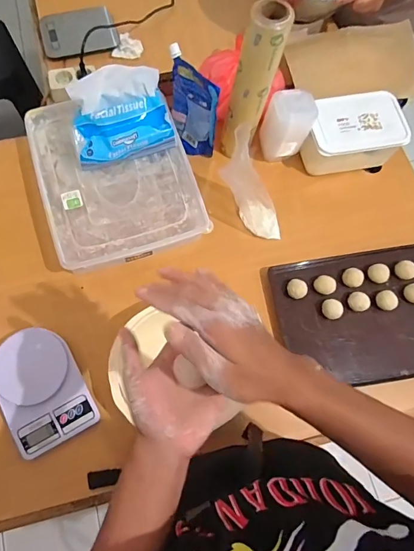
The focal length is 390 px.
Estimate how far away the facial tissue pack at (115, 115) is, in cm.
72.9
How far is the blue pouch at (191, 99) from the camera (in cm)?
75.9
